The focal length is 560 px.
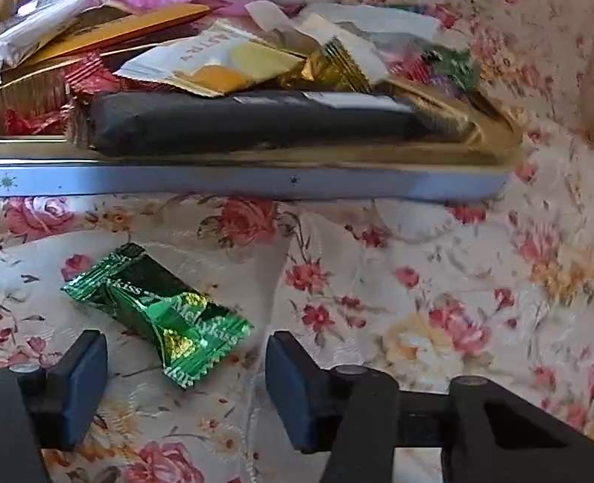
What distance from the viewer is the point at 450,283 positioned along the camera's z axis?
0.22m

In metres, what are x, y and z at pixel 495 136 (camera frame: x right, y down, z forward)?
(0.095, -0.047, 0.248)

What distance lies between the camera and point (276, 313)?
191 mm

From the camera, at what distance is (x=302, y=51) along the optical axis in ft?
0.81

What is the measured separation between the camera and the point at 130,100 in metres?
0.18

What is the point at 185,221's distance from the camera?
208 millimetres

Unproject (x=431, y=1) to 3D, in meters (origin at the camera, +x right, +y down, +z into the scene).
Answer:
(0.108, -0.176, 0.383)

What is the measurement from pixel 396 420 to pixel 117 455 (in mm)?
86

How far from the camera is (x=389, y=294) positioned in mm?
210

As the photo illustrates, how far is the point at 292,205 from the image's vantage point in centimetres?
22.2

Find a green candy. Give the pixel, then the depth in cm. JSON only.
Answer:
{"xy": [160, 314], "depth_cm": 16.6}

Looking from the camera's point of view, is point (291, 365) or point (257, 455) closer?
point (291, 365)

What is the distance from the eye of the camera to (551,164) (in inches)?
11.82

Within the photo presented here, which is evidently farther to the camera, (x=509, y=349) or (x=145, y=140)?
(x=509, y=349)

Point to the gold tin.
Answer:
(197, 168)

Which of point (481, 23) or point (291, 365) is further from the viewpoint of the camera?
point (481, 23)

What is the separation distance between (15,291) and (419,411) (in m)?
0.14

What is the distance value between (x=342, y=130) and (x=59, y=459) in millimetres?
140

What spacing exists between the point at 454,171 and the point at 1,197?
0.615ft
